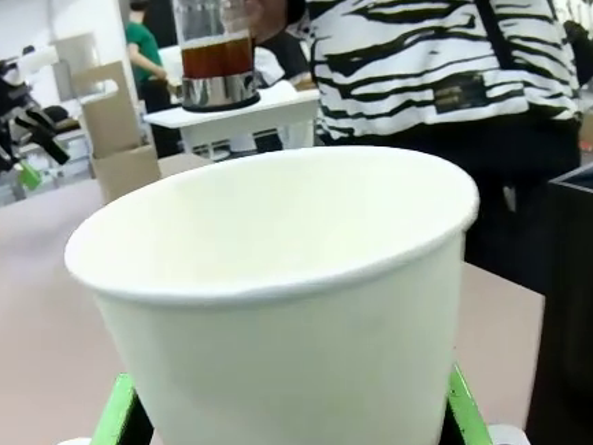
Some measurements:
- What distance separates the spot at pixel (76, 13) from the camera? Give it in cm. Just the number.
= 561.5
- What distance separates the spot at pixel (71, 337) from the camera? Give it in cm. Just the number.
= 38.3
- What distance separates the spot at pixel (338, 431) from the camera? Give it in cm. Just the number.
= 7.8
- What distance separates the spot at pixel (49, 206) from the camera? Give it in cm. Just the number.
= 85.0
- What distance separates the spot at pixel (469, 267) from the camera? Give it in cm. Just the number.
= 40.3
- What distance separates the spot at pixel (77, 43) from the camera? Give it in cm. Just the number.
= 564.5
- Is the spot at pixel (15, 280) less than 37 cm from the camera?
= no
